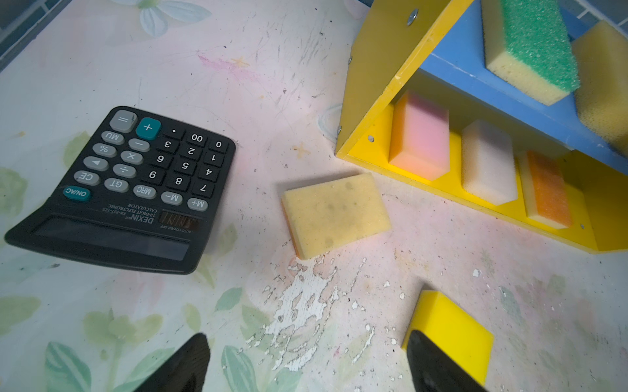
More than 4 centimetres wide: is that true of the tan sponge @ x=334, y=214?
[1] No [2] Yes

2

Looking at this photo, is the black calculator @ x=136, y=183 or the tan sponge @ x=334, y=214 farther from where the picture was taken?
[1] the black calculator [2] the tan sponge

2

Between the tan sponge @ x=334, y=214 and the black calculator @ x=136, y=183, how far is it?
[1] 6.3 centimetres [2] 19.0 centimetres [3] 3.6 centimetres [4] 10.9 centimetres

2

